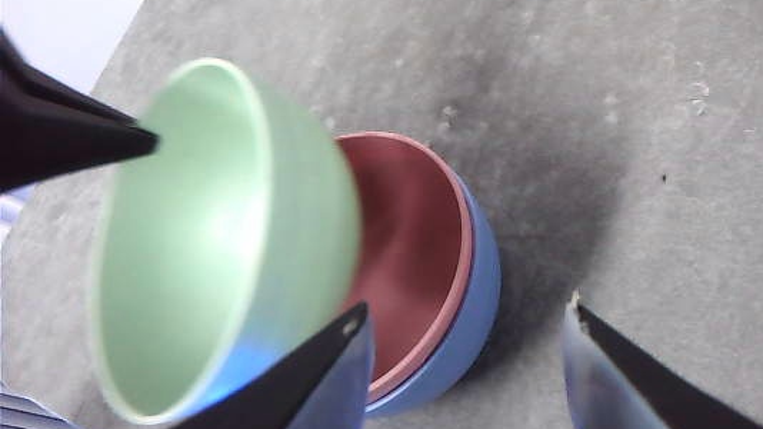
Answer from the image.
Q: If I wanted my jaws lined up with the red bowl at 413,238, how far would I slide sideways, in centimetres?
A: I'd say 3.3 cm to the left.
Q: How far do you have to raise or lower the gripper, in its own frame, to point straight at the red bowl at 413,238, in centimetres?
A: For the arm to point straight at the red bowl at 413,238, its up/down shift in the gripper's own frame is 9.7 cm down.
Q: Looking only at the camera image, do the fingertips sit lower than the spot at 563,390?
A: No.
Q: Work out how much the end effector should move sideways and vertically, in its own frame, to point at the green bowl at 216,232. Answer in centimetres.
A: It's 13.0 cm to the left and 6.7 cm down.
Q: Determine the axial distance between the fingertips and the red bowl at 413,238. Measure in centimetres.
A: Still 24.5 cm.
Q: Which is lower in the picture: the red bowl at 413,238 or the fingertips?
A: In the picture, the fingertips appear lower than the red bowl at 413,238.
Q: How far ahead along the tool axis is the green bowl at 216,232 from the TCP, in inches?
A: It's 7.5 in.
